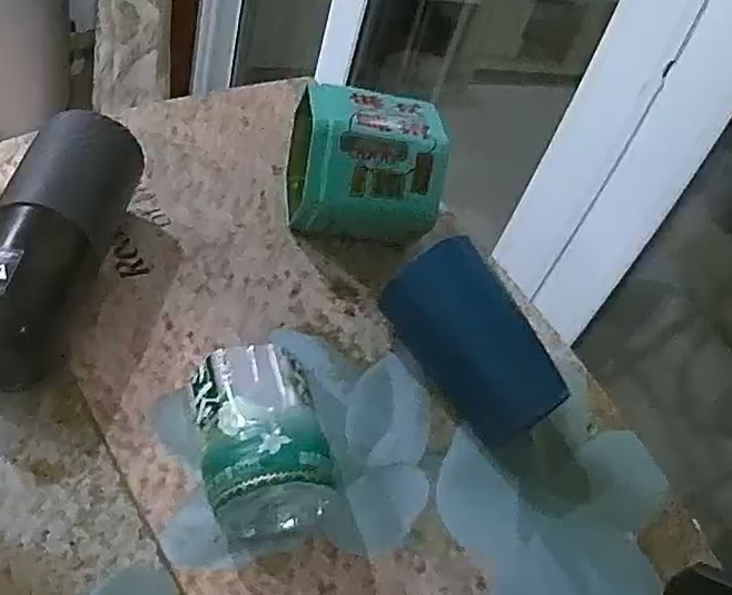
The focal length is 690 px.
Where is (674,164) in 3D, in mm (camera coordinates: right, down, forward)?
(347, -163, 704)

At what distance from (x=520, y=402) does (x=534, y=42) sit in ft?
7.864

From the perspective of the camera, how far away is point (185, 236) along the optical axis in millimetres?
457

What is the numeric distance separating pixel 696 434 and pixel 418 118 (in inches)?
51.48

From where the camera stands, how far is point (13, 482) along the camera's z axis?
30.7cm

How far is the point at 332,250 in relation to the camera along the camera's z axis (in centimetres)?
48.6

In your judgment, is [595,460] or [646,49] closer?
[595,460]

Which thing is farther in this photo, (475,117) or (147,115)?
(475,117)

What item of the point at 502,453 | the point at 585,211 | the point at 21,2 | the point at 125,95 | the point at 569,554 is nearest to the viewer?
the point at 569,554

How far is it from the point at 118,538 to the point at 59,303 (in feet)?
0.419

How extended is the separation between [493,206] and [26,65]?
51.01 inches

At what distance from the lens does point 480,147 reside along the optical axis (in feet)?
7.163

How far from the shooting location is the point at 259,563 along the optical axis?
319 millimetres

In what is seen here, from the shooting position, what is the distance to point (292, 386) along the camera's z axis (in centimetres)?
32.5

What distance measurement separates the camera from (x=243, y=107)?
0.582 m

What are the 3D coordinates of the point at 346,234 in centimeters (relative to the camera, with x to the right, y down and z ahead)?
(-1.3, -4.5, 48.2)

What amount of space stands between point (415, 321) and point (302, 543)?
0.147 m

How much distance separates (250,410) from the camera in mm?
309

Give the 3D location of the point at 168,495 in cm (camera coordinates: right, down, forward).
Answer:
(-10.1, 10.1, 33.0)

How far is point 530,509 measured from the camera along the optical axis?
1.280ft

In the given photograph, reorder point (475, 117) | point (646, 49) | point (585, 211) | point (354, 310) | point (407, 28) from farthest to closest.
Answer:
point (475, 117) → point (407, 28) → point (585, 211) → point (646, 49) → point (354, 310)

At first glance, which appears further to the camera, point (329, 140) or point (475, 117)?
point (475, 117)

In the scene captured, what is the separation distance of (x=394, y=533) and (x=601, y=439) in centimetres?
17.9
